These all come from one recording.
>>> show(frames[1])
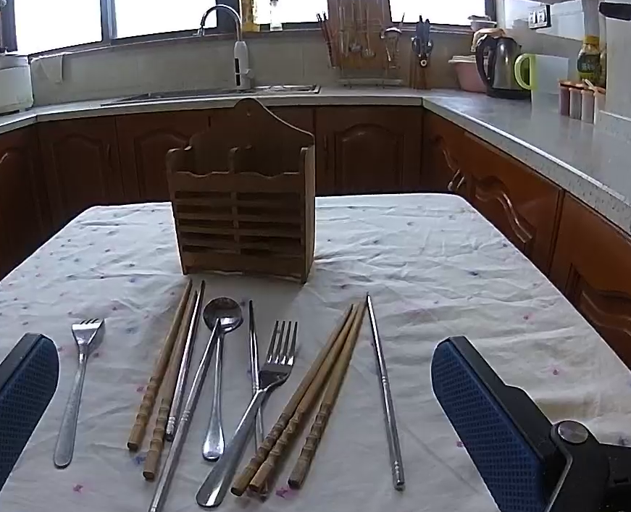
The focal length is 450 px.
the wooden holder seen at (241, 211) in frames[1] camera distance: 45.0 cm
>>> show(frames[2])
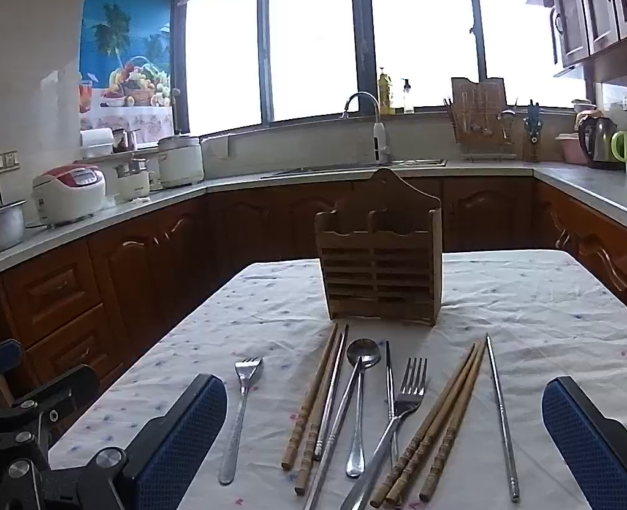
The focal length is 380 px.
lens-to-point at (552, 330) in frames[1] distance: 37.2 cm
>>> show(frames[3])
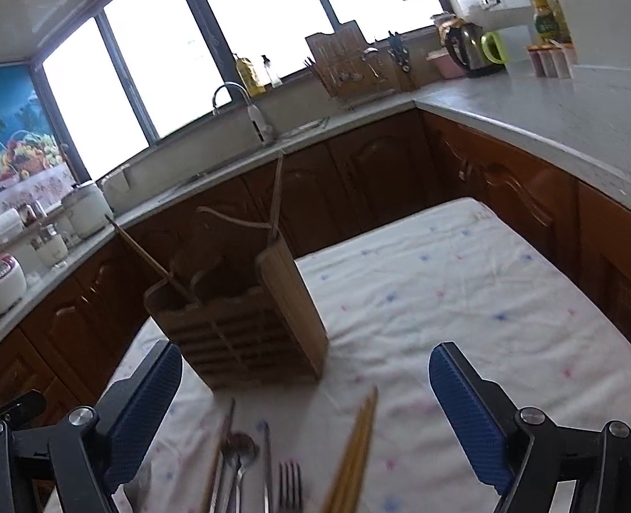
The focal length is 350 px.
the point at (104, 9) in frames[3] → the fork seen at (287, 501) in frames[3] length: 262.6 cm
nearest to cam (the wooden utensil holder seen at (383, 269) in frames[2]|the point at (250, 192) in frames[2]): The wooden utensil holder seen at (383, 269) in frames[2]
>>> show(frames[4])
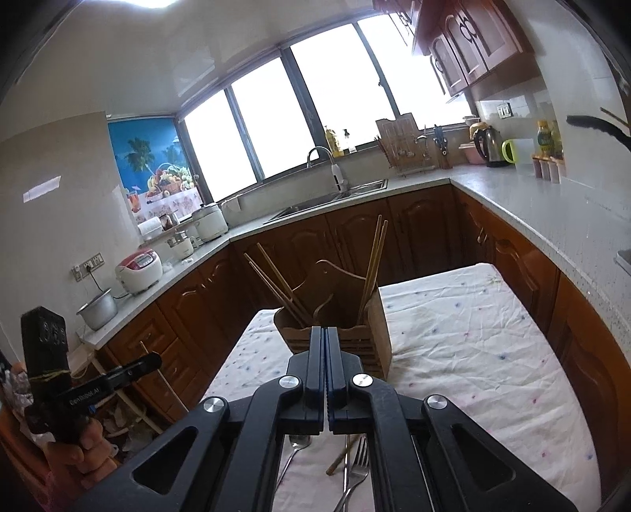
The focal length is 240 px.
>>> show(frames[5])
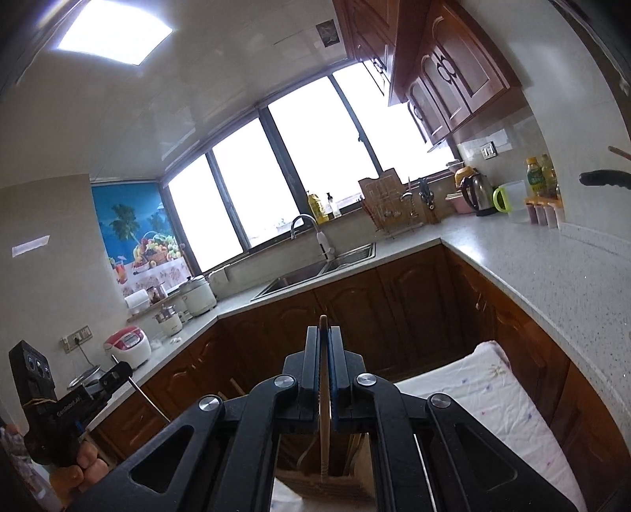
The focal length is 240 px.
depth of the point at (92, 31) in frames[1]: 191.1 cm
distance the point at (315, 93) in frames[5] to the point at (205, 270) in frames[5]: 197.1 cm
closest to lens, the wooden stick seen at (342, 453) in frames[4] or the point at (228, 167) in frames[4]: The wooden stick seen at (342, 453) in frames[4]
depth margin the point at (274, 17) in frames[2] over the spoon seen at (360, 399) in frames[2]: 177.1 cm
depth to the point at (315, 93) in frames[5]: 163.3 cm
